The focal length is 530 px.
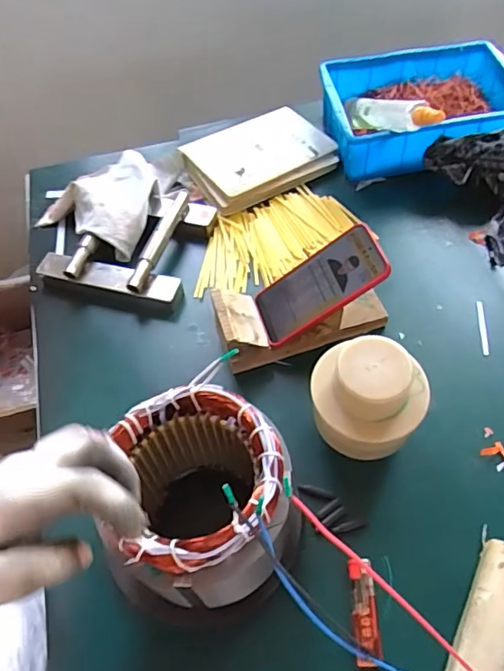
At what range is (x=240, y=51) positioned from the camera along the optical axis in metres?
1.394

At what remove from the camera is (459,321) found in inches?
26.02

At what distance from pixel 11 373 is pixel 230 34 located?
0.998 m

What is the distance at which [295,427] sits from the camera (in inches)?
23.48

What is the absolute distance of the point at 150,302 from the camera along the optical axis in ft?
2.262

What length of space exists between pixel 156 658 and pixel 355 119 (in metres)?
0.733

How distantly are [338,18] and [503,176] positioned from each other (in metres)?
0.902

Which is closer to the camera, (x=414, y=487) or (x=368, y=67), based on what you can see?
(x=414, y=487)

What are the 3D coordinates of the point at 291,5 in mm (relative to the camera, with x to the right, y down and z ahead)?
(99, -828, 1343)

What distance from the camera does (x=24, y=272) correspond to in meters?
1.189

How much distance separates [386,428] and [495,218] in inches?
15.74

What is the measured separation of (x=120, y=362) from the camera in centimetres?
69.6

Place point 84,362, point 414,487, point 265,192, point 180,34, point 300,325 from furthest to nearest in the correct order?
point 180,34 → point 265,192 → point 84,362 → point 300,325 → point 414,487

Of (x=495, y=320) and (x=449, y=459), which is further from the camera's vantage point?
(x=495, y=320)

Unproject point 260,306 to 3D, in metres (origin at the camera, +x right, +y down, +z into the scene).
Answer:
(0.010, -0.035, 0.658)

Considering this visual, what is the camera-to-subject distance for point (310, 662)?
47.2cm

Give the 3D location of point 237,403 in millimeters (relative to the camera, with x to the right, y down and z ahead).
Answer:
(-12, 54, 426)

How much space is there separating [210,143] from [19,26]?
750 millimetres

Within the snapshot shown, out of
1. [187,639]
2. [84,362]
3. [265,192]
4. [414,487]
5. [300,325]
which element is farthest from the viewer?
[265,192]

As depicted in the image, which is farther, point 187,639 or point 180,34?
point 180,34

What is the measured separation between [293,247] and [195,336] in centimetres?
18.9

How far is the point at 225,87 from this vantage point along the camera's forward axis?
147.5 centimetres

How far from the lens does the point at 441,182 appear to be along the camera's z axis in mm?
780
